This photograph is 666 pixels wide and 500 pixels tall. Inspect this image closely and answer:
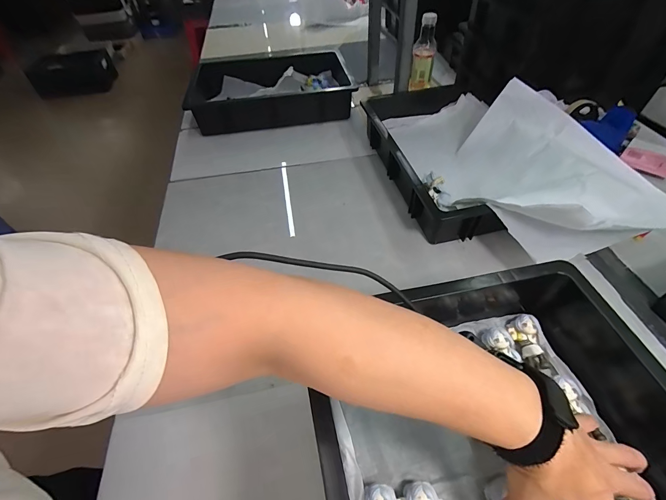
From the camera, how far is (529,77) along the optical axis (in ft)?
2.472

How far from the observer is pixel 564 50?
0.715 metres

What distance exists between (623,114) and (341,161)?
0.634m

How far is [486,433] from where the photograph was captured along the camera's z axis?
0.691 ft

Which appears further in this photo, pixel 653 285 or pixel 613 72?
pixel 613 72

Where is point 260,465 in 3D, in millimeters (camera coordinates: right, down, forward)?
(-85, 252, 380)

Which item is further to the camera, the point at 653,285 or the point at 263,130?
the point at 263,130

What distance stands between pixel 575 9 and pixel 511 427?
2.689 feet

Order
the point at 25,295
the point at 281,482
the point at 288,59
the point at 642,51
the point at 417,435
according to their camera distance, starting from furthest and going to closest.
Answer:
the point at 288,59
the point at 642,51
the point at 281,482
the point at 417,435
the point at 25,295

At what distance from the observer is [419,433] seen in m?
0.331

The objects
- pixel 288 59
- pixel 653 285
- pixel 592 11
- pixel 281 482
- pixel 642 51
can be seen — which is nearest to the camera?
pixel 281 482

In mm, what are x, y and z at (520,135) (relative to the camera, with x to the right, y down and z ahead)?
(404, -247, 700)

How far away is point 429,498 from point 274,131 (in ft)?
2.805

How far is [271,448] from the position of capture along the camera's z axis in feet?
1.273

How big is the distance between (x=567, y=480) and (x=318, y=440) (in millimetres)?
223

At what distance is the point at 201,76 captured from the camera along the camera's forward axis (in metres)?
0.995

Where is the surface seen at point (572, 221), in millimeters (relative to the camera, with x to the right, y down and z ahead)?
(341, -40, 463)

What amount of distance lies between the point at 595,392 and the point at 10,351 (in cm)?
47.6

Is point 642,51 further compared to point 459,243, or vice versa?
point 642,51

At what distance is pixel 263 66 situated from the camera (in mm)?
1027

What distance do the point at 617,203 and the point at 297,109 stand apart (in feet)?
2.369

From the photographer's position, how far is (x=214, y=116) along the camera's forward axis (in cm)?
85.4

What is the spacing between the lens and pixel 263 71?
3.374 feet
